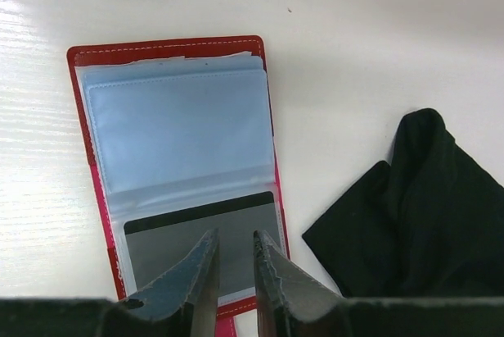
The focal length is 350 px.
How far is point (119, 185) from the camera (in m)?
0.18
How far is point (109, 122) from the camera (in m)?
0.17
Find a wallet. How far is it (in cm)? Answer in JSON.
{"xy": [173, 97], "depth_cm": 18.2}
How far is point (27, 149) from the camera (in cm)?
17.1
